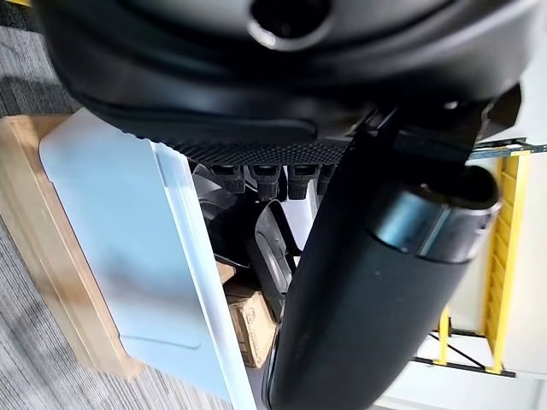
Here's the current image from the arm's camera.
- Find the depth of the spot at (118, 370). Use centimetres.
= 53.4
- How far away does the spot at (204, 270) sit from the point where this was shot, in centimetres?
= 32.1
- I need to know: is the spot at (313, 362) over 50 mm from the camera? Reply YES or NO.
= YES
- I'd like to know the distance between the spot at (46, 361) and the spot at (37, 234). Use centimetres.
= 27.7
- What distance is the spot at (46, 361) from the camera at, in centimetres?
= 53.6
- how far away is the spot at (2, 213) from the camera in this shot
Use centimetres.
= 48.0
